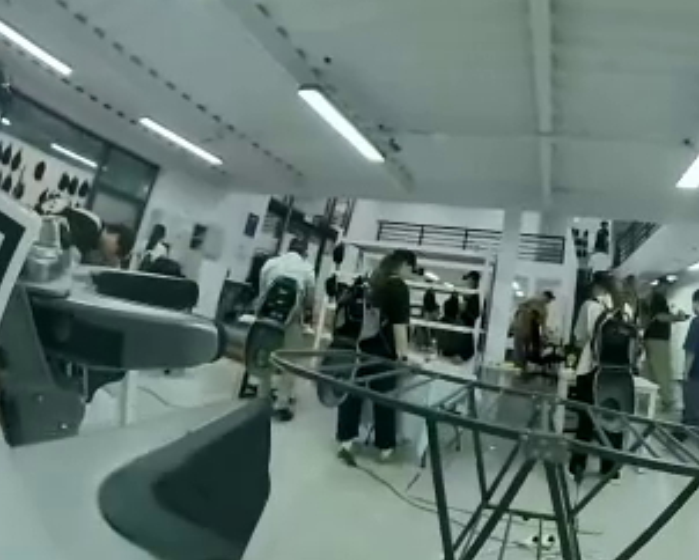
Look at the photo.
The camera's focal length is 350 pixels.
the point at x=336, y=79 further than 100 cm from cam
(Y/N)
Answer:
Y
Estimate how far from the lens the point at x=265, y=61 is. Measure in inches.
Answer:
Approximately 109.3 in.
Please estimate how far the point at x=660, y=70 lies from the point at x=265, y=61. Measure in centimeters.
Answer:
Around 308.1 cm, point to point.
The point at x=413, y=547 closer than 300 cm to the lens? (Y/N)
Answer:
Y
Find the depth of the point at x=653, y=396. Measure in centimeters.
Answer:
Estimated at 202.5 cm.
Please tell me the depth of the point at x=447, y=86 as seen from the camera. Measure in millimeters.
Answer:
Looks like 2450 mm.
